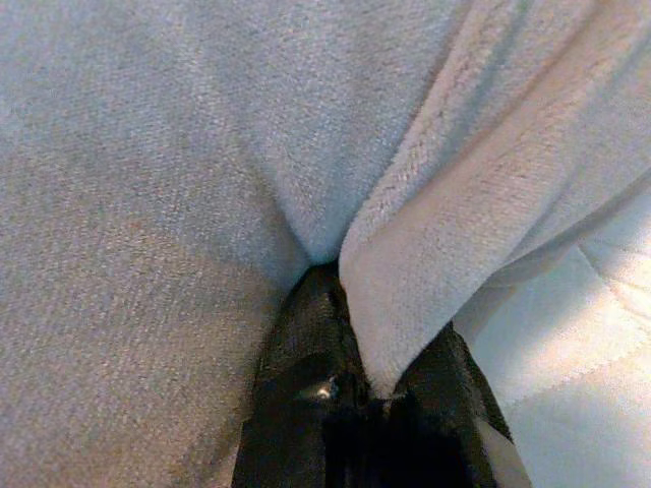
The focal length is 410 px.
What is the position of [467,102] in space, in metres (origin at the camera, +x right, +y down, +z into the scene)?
(0.022, -0.021, 0.062)

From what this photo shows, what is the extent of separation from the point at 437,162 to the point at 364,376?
0.035 meters

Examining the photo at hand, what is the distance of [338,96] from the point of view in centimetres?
6.2

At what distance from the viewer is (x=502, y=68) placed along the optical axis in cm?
6.1

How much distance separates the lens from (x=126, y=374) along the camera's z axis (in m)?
0.064

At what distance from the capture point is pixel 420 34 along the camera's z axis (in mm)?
59

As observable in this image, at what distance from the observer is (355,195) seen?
71 mm

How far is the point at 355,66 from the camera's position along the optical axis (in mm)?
61

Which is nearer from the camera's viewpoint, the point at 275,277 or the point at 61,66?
the point at 61,66

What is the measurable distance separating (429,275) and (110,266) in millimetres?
48

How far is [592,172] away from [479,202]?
0.022m

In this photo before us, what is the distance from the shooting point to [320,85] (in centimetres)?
6.1

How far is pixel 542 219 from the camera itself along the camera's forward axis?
6.8 cm

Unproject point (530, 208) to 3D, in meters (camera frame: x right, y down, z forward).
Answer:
(0.030, -0.005, 0.060)

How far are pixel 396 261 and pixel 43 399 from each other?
56 mm

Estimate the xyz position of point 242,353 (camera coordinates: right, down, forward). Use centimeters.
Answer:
(-1.5, 2.1, 7.6)

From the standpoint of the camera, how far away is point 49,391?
6.0cm
